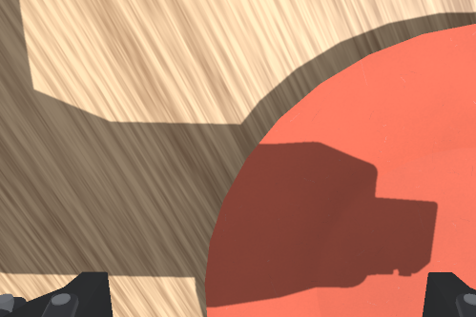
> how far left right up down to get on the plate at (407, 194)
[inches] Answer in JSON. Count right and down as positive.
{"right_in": 2.0, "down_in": -1.0}
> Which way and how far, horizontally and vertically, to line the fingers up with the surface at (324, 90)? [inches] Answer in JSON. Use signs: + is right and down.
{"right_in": 0.7, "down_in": -2.5}
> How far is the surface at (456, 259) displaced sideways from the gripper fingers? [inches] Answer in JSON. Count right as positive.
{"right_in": 2.8}
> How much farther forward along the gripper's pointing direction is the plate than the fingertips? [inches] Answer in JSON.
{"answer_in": 1.0}
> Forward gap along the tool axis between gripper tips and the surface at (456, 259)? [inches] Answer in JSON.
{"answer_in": 1.0}
